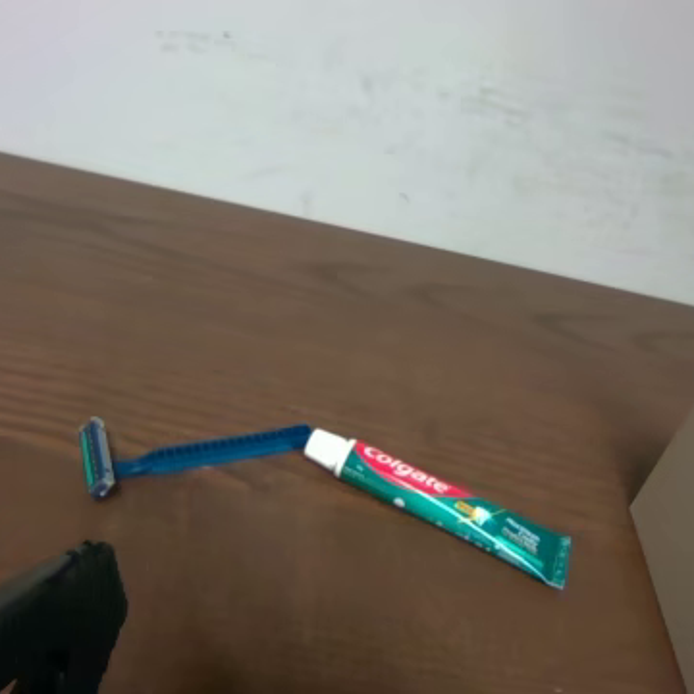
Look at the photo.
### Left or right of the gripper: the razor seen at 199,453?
left

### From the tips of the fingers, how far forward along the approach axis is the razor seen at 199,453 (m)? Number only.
0.195

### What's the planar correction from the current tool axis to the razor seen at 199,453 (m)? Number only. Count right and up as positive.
-0.106, -0.119

